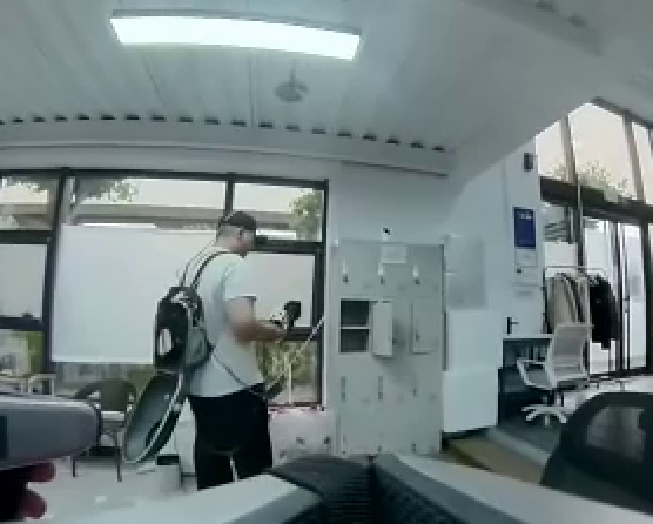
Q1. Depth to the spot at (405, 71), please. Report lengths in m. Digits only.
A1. 2.348

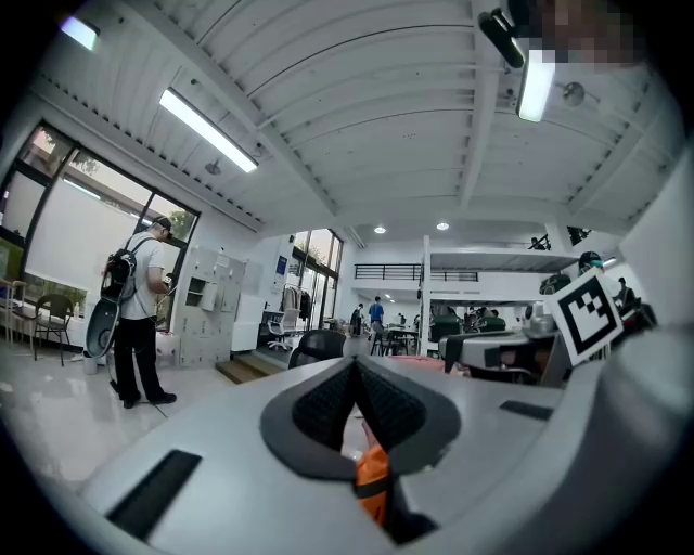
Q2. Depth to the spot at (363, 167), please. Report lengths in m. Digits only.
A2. 1.813

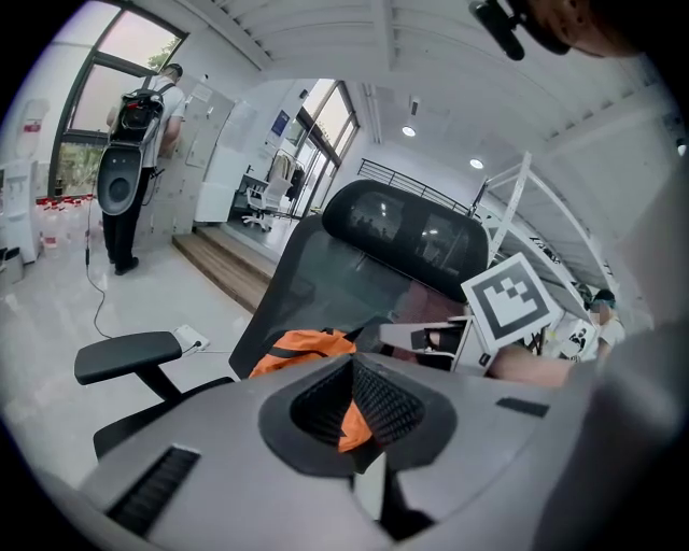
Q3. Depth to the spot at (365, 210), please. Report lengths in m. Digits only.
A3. 0.338

